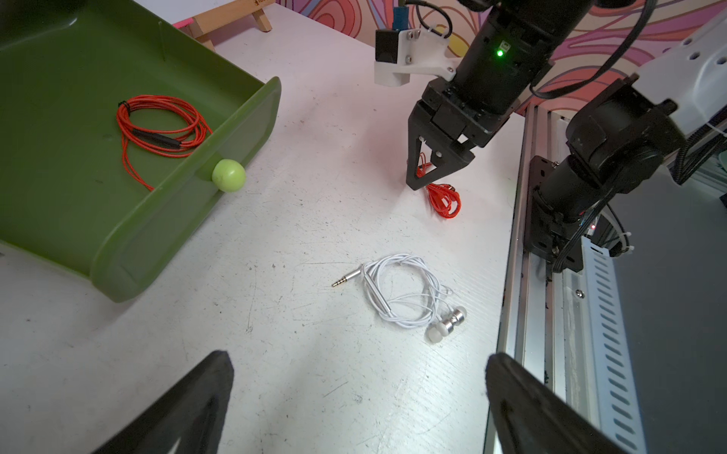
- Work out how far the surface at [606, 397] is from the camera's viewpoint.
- 23.2 centimeters
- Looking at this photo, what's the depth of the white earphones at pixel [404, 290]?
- 25.4 centimeters
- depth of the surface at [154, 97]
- 22.8 centimeters
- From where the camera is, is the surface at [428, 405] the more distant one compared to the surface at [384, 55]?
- nope
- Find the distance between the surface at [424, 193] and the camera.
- 33.5 centimeters
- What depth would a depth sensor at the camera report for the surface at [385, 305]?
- 22.7 centimeters
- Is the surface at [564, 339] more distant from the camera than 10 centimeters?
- yep
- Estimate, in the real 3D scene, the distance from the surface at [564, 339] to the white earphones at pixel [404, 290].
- 16.9 centimeters
